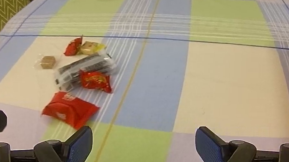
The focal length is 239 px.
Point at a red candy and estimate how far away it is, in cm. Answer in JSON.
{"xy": [94, 80], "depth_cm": 30.2}
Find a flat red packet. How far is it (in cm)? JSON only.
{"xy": [69, 109], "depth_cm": 26.8}
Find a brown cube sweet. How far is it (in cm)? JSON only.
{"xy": [47, 61], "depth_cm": 36.2}
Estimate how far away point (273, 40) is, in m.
0.36
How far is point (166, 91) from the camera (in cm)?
30.5
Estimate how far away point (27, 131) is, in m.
0.27
